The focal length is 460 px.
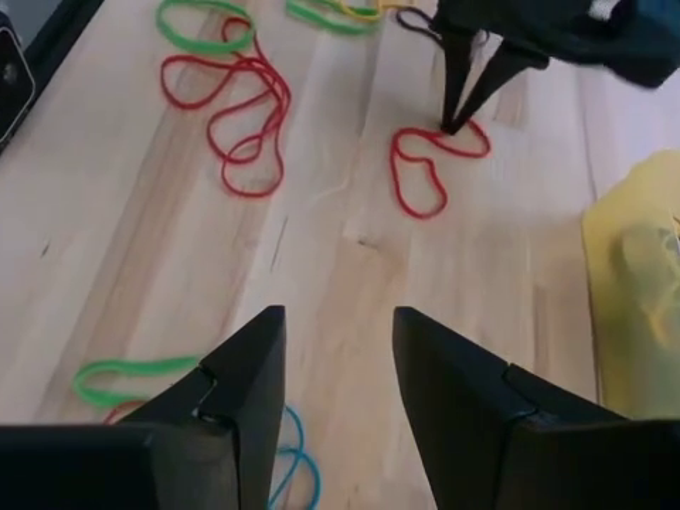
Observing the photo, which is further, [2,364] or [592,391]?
[592,391]

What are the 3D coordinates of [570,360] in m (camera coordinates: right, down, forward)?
(0.141, 0.065, 0.293)

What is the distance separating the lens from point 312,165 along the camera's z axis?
11.30 inches

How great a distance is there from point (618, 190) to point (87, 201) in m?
0.327

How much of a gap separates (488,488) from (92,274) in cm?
20.6

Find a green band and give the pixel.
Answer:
(132,381)

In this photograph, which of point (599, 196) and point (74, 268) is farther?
point (599, 196)

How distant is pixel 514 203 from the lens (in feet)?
1.091

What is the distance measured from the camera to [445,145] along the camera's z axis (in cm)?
33.4

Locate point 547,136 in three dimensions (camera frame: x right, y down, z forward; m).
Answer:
(0.163, -0.094, 0.375)

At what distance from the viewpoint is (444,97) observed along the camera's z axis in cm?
35.4

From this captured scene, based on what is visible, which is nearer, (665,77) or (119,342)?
(119,342)

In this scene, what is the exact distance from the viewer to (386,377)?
248 mm

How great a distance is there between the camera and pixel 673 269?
0.264 meters

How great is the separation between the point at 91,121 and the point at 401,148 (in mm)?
194

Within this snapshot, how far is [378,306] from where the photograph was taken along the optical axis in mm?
263

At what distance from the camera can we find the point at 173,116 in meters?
0.267

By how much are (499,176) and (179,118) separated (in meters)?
0.222
